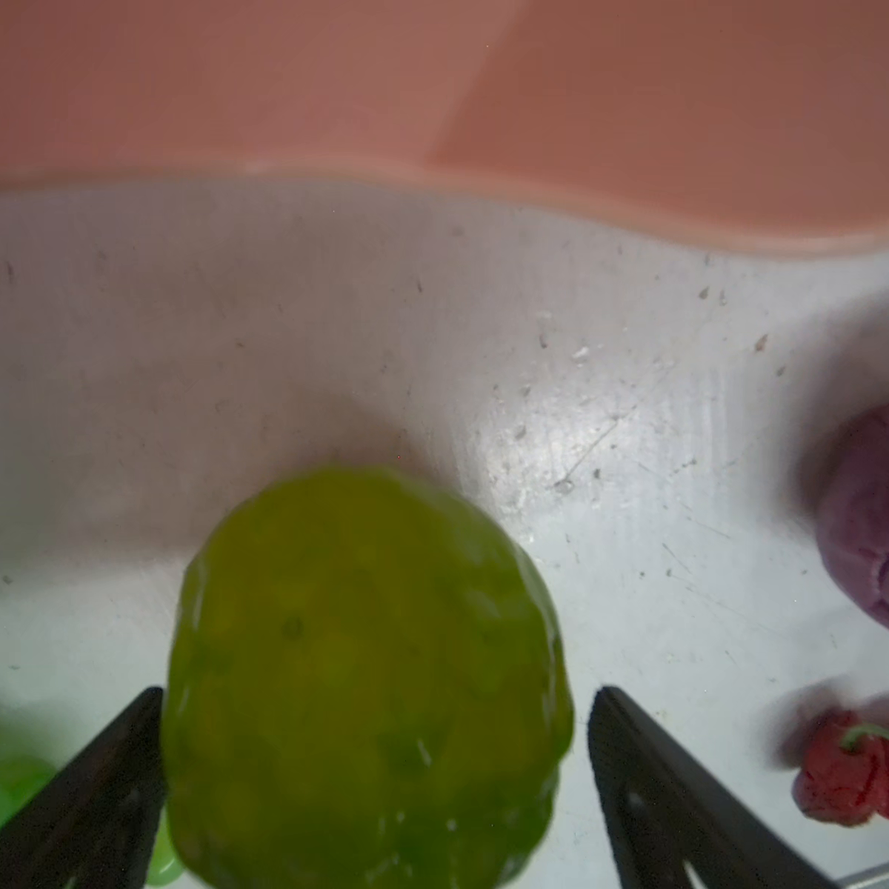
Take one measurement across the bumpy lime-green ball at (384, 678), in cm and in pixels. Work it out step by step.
Real span ≈ 6.3 cm
Opposite edges: (169, 678), (566, 678)
Span in pixels = 566 - 169 = 397 px
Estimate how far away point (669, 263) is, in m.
0.109
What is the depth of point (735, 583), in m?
0.142
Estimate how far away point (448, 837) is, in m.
0.068
